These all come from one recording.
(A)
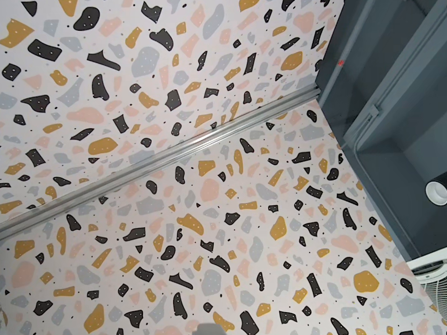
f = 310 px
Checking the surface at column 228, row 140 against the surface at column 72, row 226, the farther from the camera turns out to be the surface at column 228, row 140.
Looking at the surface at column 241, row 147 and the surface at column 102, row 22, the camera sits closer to the surface at column 102, row 22.
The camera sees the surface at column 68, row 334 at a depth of 67cm.
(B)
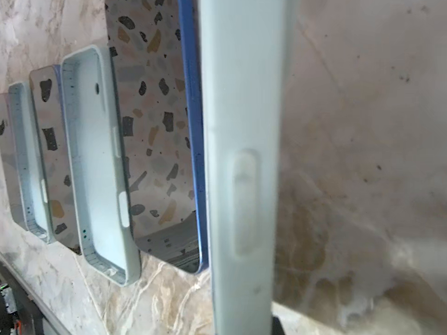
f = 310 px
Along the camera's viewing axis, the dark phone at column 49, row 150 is 29cm out.
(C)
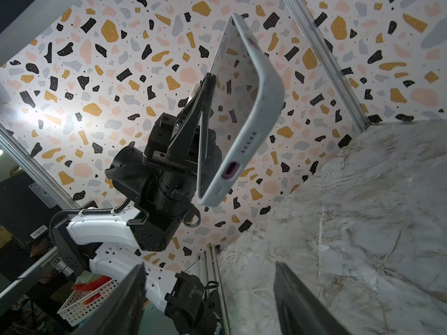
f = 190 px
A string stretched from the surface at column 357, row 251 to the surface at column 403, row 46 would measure 50cm.
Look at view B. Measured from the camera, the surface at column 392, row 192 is 9cm away.
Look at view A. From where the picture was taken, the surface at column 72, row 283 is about 72cm away.
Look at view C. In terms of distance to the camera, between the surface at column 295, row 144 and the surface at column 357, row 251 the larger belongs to the surface at column 295, row 144.
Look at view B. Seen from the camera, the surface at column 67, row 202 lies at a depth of 28cm.
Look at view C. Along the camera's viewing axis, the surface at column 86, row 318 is 68cm out.
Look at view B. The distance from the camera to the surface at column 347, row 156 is 10cm.
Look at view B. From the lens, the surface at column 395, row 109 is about 9cm away.
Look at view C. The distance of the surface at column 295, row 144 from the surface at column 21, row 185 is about 106cm.
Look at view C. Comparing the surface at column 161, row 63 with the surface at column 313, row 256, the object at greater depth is the surface at column 161, row 63.
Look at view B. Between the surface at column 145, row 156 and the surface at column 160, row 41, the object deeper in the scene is the surface at column 145, row 156.
